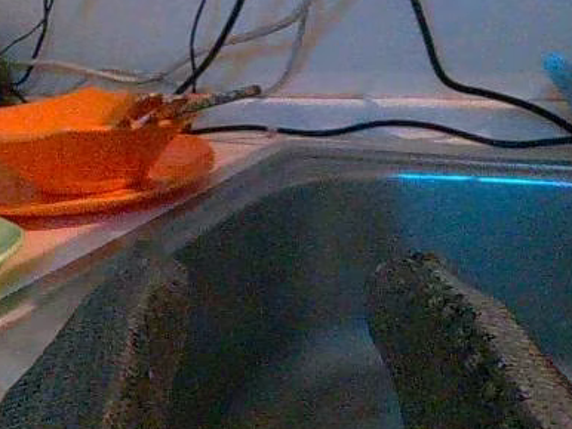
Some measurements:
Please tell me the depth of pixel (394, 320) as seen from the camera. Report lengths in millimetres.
99 mm
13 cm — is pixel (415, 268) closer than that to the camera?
Yes
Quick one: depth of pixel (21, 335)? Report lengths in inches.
9.9 in
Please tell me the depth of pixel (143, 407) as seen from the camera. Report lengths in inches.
2.9 in
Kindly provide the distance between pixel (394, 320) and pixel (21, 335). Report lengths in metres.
0.205 m
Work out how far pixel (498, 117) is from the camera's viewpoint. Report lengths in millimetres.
515 mm
